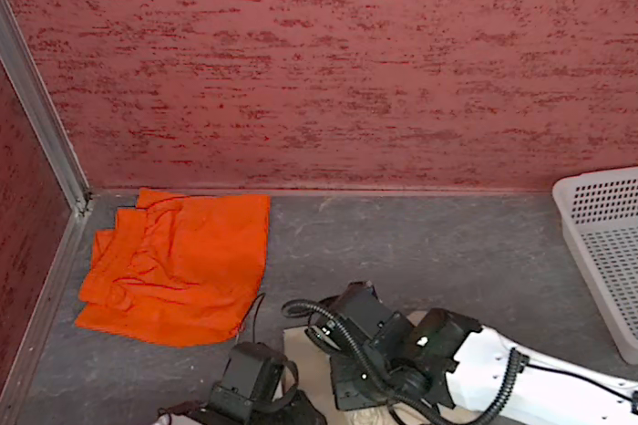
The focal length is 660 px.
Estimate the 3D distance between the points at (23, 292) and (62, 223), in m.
0.20
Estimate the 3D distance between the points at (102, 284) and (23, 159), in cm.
26.1
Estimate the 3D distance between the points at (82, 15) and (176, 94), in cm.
17.9
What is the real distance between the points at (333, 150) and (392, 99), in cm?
15.1
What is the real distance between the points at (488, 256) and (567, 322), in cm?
17.8
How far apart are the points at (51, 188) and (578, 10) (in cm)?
94.7
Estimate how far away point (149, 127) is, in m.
1.16
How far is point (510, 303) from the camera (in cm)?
109.2
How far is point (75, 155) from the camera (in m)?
1.21
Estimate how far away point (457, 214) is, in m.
1.22
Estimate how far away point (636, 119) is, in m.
1.14
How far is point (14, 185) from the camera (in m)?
1.06
